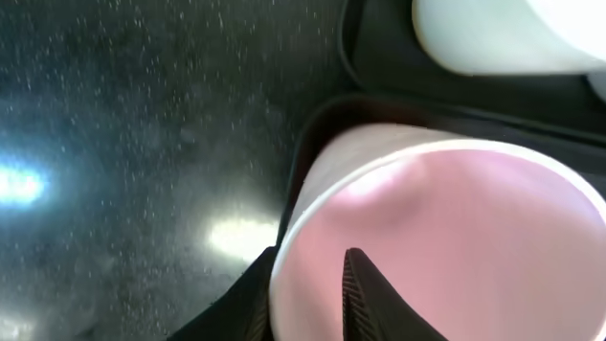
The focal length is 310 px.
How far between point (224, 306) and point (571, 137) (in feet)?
0.538

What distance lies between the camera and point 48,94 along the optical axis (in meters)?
0.154

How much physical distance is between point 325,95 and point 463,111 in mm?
62

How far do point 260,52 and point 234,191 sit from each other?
69 mm

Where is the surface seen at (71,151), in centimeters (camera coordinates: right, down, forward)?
(-12.0, -1.0, 15.8)

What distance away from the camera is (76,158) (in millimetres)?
158

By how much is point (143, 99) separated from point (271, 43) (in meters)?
0.070

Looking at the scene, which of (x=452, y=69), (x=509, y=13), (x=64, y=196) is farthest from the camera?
(x=64, y=196)

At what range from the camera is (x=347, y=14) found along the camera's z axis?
14.2cm

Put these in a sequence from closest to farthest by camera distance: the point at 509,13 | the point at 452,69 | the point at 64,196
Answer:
the point at 509,13, the point at 452,69, the point at 64,196

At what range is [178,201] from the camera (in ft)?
0.521

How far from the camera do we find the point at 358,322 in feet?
0.205

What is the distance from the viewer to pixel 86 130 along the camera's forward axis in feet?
0.512

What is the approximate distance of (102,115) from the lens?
0.508 ft

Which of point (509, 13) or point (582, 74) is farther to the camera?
point (582, 74)

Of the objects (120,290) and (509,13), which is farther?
(120,290)

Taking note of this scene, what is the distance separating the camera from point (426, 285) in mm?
118

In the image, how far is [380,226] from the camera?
144mm

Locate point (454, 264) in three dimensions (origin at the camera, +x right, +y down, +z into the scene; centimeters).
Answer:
(5.7, 3.5, 11.7)

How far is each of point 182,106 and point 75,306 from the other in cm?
12.7

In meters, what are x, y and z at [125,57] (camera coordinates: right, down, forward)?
(-0.087, -0.056, 0.151)

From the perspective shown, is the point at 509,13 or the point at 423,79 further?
the point at 423,79

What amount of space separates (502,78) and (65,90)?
0.212 metres
